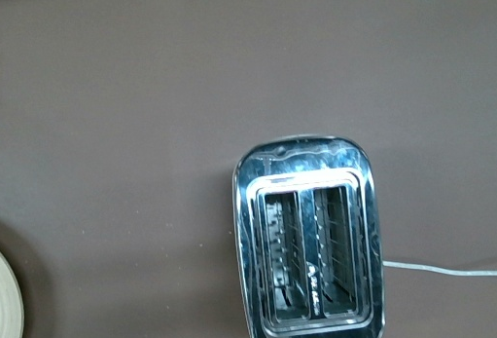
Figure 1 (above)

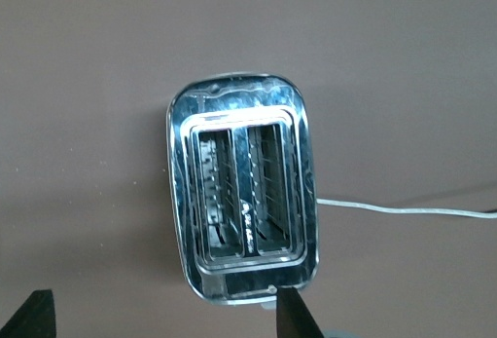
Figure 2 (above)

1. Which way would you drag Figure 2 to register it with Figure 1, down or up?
down
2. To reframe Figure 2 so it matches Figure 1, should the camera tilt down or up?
up
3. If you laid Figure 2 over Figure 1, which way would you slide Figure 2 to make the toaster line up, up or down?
down
